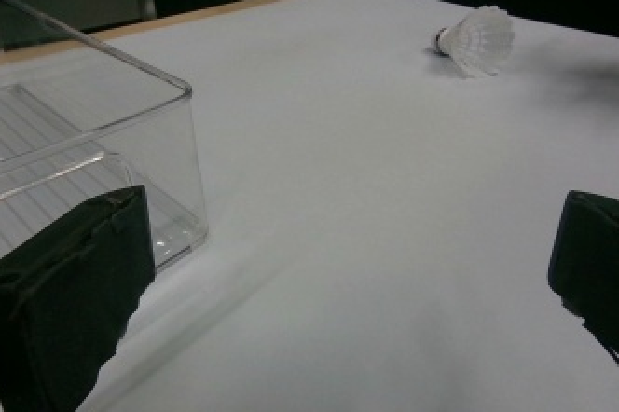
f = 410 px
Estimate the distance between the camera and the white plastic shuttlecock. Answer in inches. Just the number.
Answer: 15.1
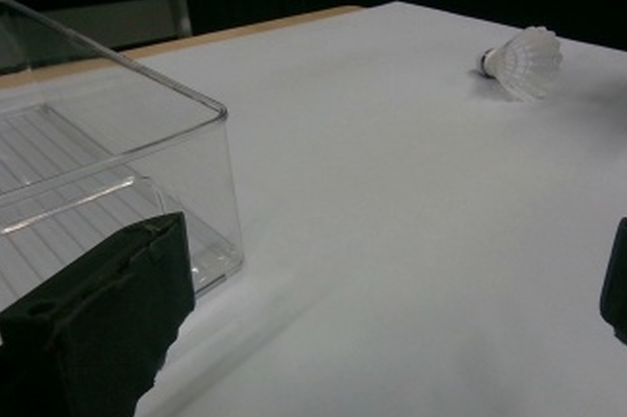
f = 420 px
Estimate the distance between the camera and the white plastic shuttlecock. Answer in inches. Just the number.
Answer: 15.1
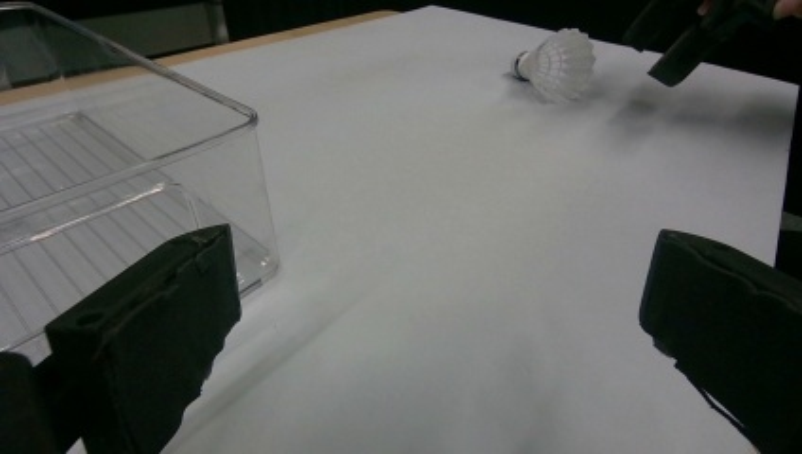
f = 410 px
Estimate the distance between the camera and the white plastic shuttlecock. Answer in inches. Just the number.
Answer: 15.0
